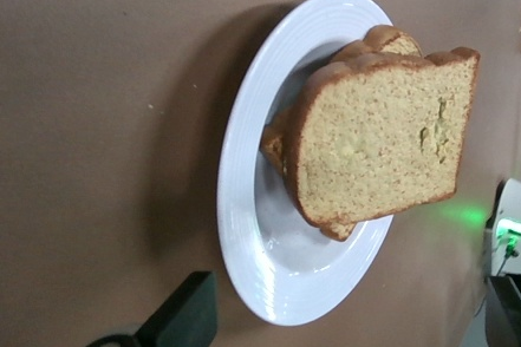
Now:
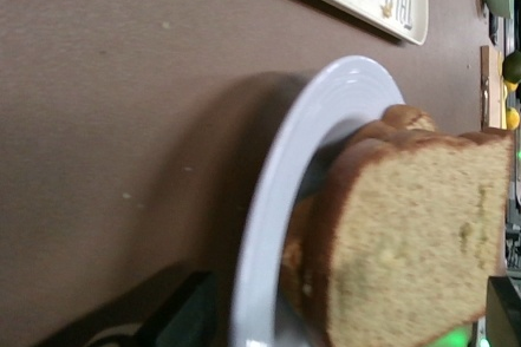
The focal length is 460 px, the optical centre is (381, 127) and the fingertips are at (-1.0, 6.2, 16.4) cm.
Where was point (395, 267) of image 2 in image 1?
[355, 159]
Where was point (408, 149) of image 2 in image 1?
[364, 72]
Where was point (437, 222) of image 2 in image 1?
[394, 127]
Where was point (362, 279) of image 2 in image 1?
[326, 166]
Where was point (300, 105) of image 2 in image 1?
[271, 42]
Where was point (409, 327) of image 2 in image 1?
[369, 201]
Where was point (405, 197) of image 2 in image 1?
[363, 108]
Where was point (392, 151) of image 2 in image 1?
[349, 74]
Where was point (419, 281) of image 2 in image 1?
[378, 170]
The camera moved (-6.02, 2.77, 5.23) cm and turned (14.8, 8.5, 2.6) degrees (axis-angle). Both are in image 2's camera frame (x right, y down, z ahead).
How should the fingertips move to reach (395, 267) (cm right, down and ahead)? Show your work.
Match in image 1: (355, 159)
Lens distortion: small
With the camera's turn undone = (355, 159) rotated by (-14.8, -8.5, -2.6) degrees = (286, 288)
Disparity in x = 286 − 395 = -109 px
Pixels from centre = 286 − 381 = -95 px
Depth = (focal length × move right − pixels from centre × move ahead) / disparity = (460 × (-6.02) − (-95) × 5.23) / (-109) = (-2769.2 − (-496.85)) / (-109) = -2272.35 / (-109) = 20.8 cm
Right of the camera = (x − centre x) × depth / focal length = (395 − 381) × 20.8 / 460 = 0.6 cm
Down from the camera = (y − centre y) × depth / focal length = (267 − 127) × 20.8 / 460 = 6.3 cm
Offset = (right, down, depth) − fingertips = (0.6, 6.3, 20.8) − (-1.0, 6.2, 16.4) = (1.6, 0.1, 4.4) cm
If I closed now, would that point be between the fingertips? no
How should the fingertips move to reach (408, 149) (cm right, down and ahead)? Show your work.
Match in image 1: (364, 72)
Lens distortion: small
With the camera's turn undone = (364, 72) rotated by (-14.8, -8.5, -2.6) degrees = (294, 194)
Disparity in x = 294 − 408 = -114 px
Pixels from centre = 294 − 381 = -87 px
Depth = (focal length × move right − pixels from centre × move ahead) / disparity = (460 × (-6.02) − (-87) × 5.23) / (-114) = (-2769.2 − (-455.01)) / (-114) = -2314.19 / (-114) = 20.3 cm
Right of the camera = (x − centre x) × depth / focal length = (408 − 381) × 20.3 / 460 = 1.2 cm
Down from the camera = (y − centre y) × depth / focal length = (149 − 127) × 20.3 / 460 = 1.0 cm
Offset = (right, down, depth) − fingertips = (1.2, 1.0, 20.3) − (-1.0, 6.2, 16.4) = (2.2, -5.2, 3.9) cm
If I closed now, would that point be between the fingertips? no
